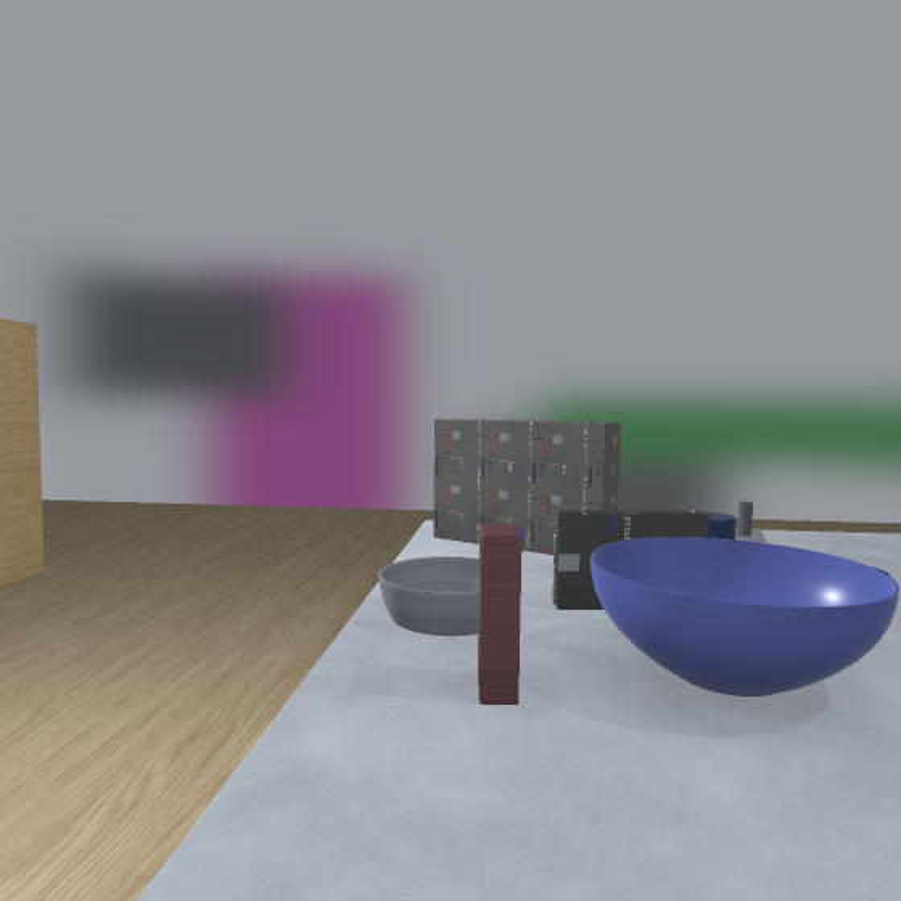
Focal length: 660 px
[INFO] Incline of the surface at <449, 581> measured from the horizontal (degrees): 70
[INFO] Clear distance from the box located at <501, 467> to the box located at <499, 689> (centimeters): 27
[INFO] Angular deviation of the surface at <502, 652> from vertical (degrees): 0
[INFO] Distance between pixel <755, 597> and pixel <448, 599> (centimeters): 18
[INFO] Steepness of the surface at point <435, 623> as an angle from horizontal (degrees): 68
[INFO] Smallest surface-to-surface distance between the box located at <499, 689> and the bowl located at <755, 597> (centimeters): 4
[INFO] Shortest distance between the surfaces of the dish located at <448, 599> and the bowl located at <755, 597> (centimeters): 6
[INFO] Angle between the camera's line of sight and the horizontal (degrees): 4
